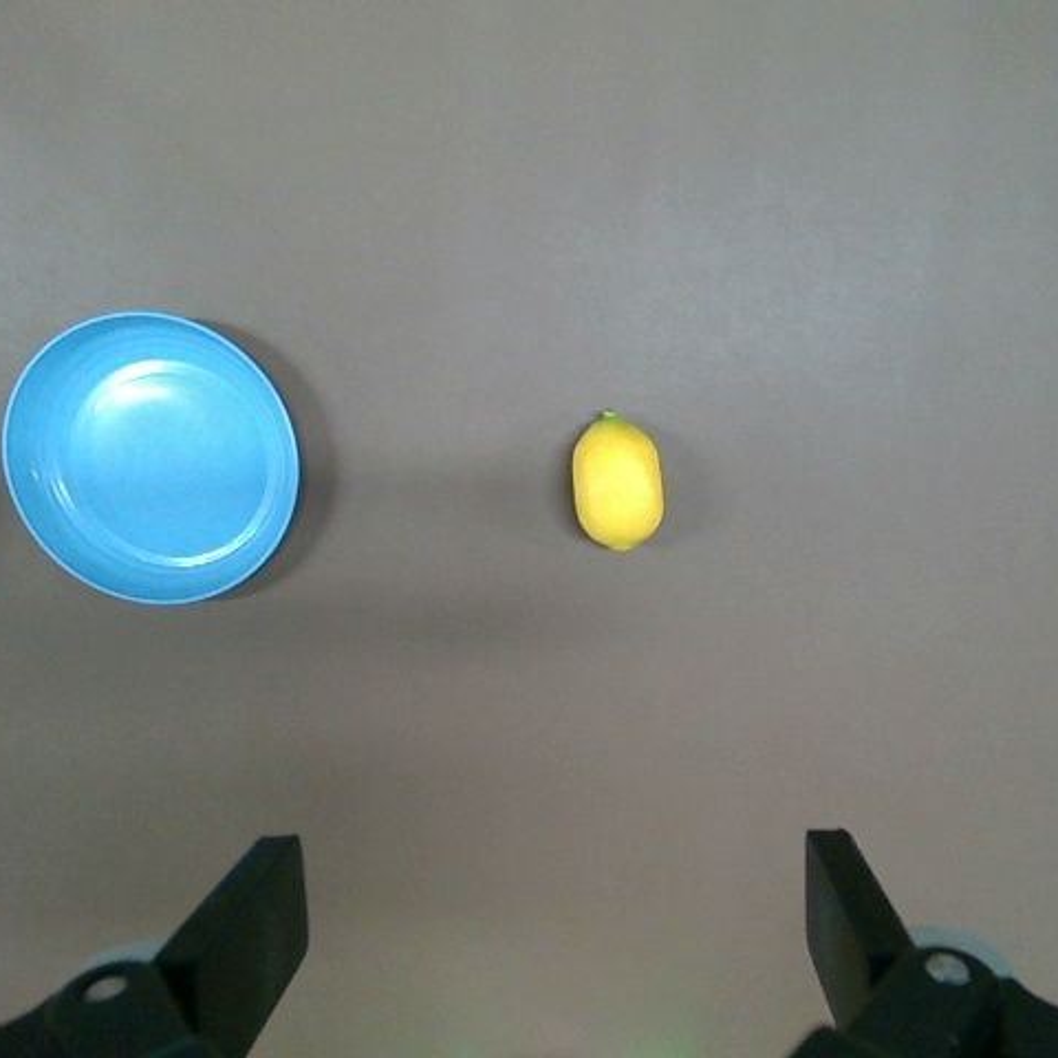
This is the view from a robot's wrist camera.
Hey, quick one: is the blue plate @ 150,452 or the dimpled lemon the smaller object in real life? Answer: The dimpled lemon
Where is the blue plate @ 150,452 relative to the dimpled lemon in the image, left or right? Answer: Left
